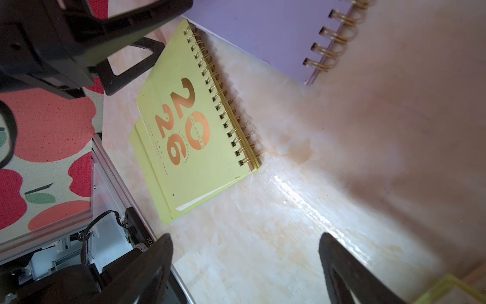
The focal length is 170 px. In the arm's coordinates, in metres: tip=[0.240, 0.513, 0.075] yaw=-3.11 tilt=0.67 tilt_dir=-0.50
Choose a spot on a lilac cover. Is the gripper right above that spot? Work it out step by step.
Lilac cover: at (274, 29)
Spot straight below the gripper: (284, 204)
Offset right in the image ~ -0.005 m
Offset up in the image ~ 0.120 m
Image right, in the arm's axes = (cos(yaw), sin(yaw)) = (cos(-3.11), sin(-3.11)) = (-1.000, -0.032)
Image up, in the arm's axes = (-sin(yaw), cos(yaw)) = (0.032, -1.000)
Move = offset right * image right + offset up * image up = -0.005 * (-1.000, -0.032) + 0.120 * (0.032, -1.000) = (0.009, -0.120) m
New position = tip + move = (0.240, 0.513) + (0.009, -0.120) = (0.249, 0.393) m
Length of the move = sqrt(0.009**2 + (-0.120)**2) = 0.120 m
Lined up (within 0.02 m)? 0.120 >= 0.02, so no
